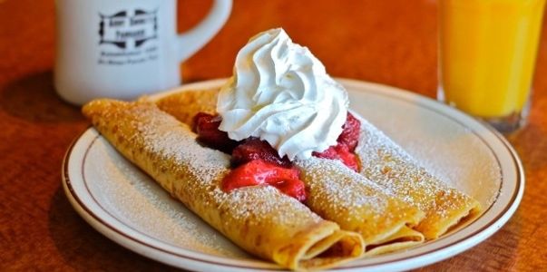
[request] How far is pixel column 126, row 20 from the rolled crepe at column 333, row 189, in mm?
[reply] 215 mm.
[request] For this image, is pixel column 323, row 12 less than 500 mm away from the camera?
[reply] No.
[request] Camera distance of the strawberry topping at column 268, row 160, in mm?
[reply] 681 mm.
[request] How far away from the viewer does the sliced strawberry at column 266, row 177 sit, in mm?
[reply] 663 mm.
